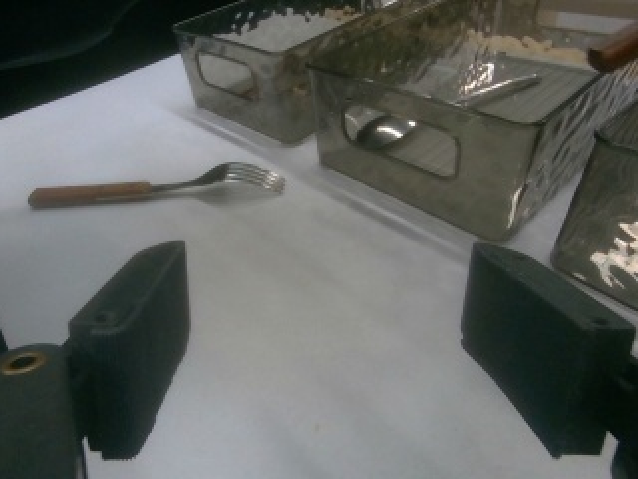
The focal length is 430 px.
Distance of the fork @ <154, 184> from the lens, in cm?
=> 32.0 centimeters
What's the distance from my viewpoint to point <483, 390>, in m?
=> 0.192 meters
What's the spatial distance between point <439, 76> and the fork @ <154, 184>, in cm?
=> 27.4 centimeters
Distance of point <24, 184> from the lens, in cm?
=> 35.1 centimeters
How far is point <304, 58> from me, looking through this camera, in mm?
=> 319 millimeters
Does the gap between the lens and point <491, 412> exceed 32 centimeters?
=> Nope
